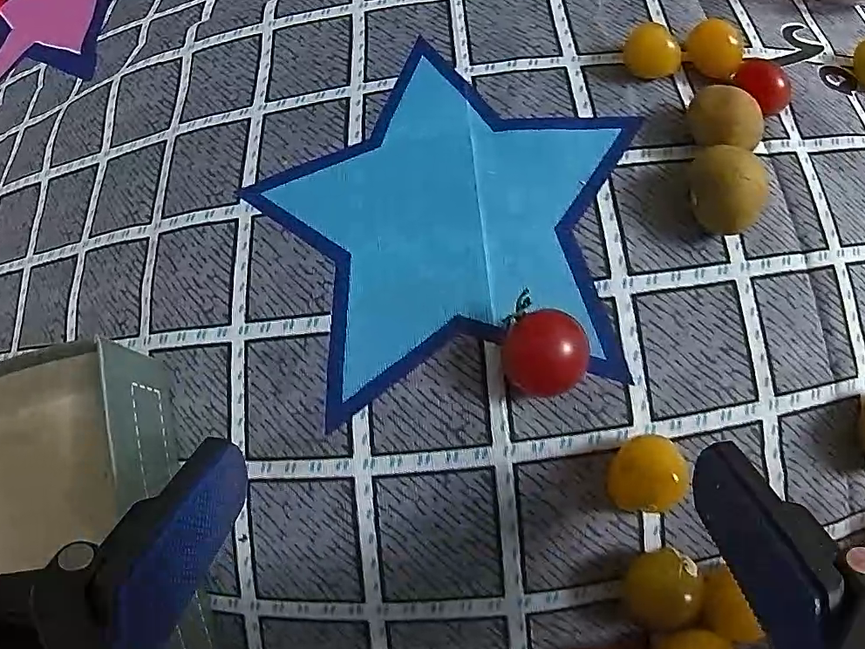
From the viewpoint of this photo, the pink star @ [51, 20] is 0.235 metres away.
Side to side, the width of the red cherry tomato @ [546, 355] is about 0.022 metres.
The distance from the red cherry tomato @ [546, 355] to the blue star @ [449, 214] is 0.057 metres.
